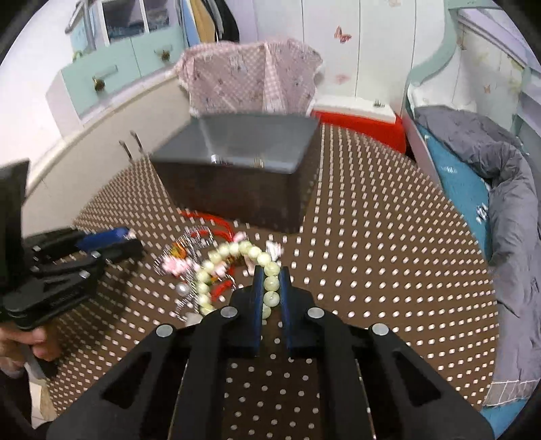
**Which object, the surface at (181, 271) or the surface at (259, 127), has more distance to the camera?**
the surface at (259, 127)

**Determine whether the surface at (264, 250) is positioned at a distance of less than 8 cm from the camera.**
no

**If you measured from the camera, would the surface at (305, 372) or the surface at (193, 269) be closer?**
the surface at (305, 372)

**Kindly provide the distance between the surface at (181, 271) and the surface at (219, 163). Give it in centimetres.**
9.0 cm

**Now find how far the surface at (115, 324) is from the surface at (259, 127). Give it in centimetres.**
24.3 cm

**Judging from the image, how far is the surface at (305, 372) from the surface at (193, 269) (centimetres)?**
11.4 cm

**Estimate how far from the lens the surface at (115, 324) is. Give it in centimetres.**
13.1 cm

